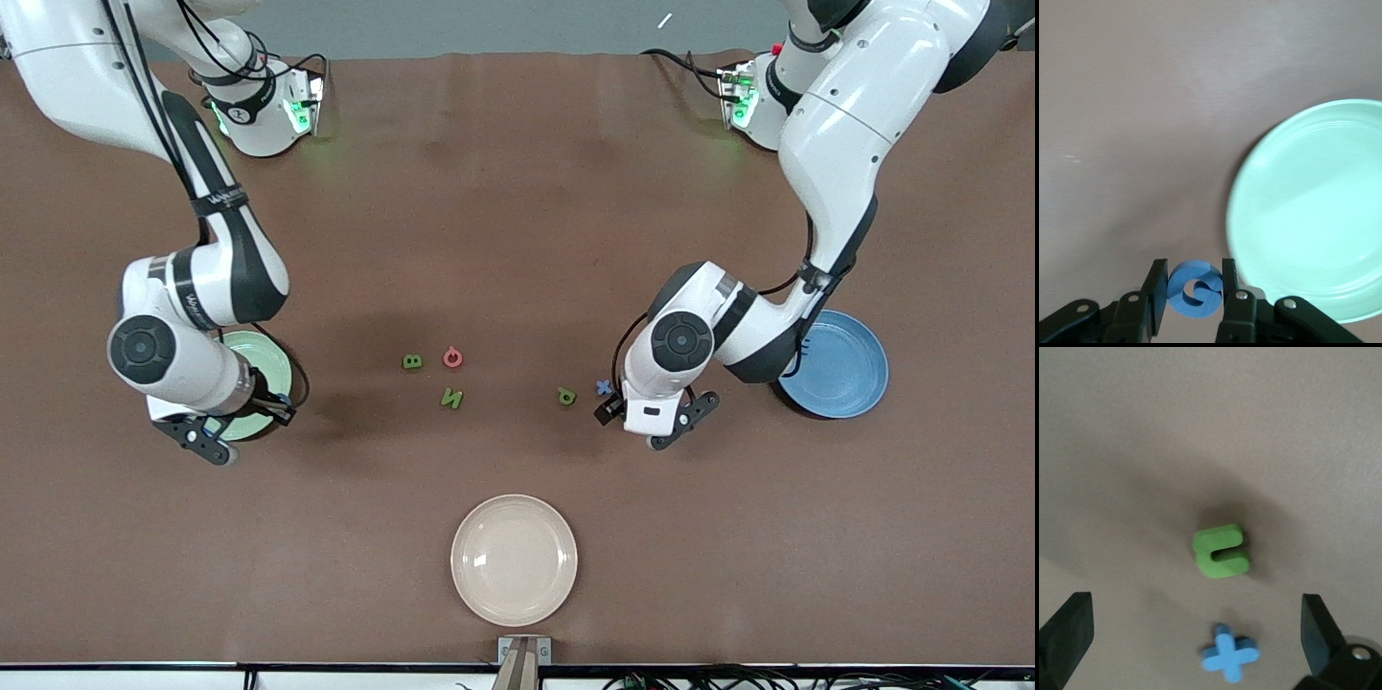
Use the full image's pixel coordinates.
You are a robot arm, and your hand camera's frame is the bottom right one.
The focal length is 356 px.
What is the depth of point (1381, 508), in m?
0.168
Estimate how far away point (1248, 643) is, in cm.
18.4
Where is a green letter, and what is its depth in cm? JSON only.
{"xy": [1206, 556], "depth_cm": 16.9}
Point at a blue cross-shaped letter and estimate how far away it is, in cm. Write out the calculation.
Pixel: (1230, 654)
Edges: (1221, 671), (1240, 636)
Span in pixels = √((1240 − 1221)² + (671 − 636)²) = 40 px
Physical span ≈ 2.0 cm
Distance from the camera = focal length × physical span / span in pixels = 356 × 2.0 / 40 = 17.8 cm
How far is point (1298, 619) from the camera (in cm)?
18.3
